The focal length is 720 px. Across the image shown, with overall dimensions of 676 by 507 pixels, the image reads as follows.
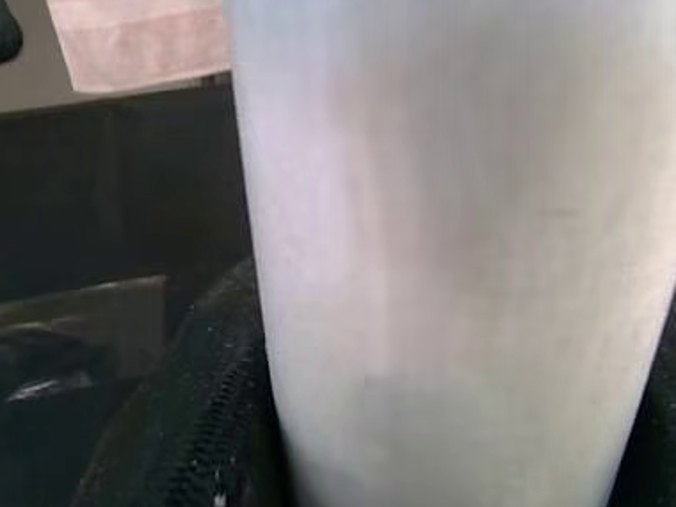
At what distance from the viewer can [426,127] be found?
0.049m

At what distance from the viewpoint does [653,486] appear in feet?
0.214

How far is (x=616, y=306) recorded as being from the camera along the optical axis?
0.179 ft

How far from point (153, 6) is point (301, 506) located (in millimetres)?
691

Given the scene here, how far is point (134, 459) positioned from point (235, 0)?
3.9cm

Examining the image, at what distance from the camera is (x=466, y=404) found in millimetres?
57

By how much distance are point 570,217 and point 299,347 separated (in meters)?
0.025

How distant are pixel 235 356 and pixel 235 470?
0.011 meters

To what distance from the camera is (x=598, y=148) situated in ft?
0.162

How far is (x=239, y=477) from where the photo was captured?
0.063 meters

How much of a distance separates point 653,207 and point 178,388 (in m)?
0.044

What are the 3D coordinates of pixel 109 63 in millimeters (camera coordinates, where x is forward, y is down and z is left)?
(703, -188, 225)

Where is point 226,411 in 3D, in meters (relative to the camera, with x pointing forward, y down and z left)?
(0.065, 0.014, 0.010)

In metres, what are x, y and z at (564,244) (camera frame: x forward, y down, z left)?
(0.052, -0.001, -0.016)

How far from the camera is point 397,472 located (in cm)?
6.2

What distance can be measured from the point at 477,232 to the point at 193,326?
3.5cm

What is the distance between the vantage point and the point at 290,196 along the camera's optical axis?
0.055m

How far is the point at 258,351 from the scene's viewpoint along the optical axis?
0.070 metres
